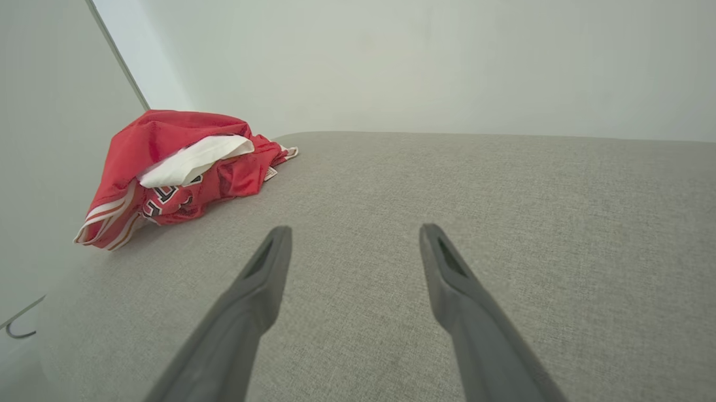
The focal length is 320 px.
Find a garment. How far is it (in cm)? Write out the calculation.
Location: (177, 168)
Edges: (151, 110), (194, 217)
Apparent span = √((194 − 151)² + (217 − 110)²) = 115 px
Real span ≈ 13.3 cm
Distance from the camera = focal length × real span ÷ apparent span = 320 × 13.3 ÷ 115 = 37.0 cm
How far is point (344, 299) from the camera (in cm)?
22.9
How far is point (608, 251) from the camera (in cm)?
20.3
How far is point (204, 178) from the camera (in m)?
0.36
